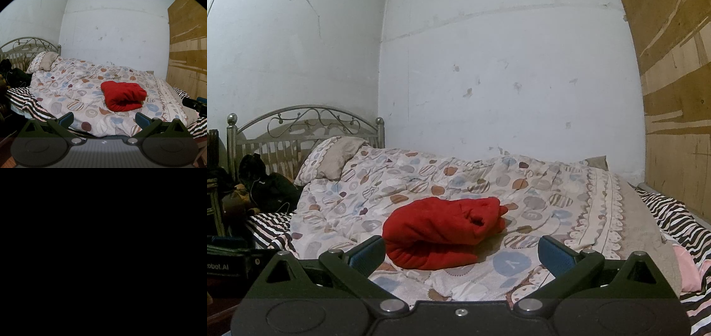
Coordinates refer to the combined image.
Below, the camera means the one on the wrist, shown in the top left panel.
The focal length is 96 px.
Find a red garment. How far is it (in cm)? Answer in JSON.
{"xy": [122, 95], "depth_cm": 37.0}
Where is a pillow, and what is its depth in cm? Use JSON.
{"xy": [42, 62], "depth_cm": 82.2}
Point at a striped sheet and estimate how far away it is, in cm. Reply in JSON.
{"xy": [26, 102], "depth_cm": 42.5}
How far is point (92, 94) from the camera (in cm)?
53.2
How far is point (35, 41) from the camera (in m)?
1.116
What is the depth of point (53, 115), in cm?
38.7
